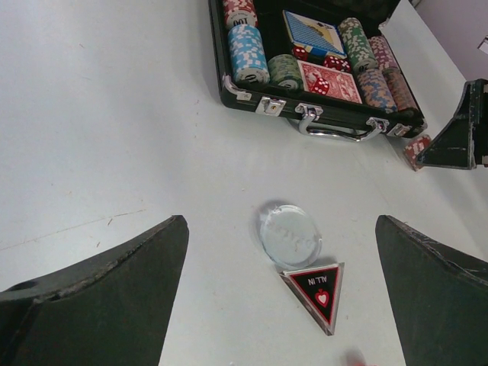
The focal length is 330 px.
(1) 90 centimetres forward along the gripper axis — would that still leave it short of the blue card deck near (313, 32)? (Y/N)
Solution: N.
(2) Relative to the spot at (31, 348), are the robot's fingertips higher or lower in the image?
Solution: Higher.
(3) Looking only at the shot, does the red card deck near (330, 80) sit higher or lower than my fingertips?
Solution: Higher.
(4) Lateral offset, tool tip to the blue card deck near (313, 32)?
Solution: Right 0.046 metres.
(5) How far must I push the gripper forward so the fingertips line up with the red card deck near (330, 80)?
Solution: Around 0.297 metres.
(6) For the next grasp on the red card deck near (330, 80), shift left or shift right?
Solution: Right.
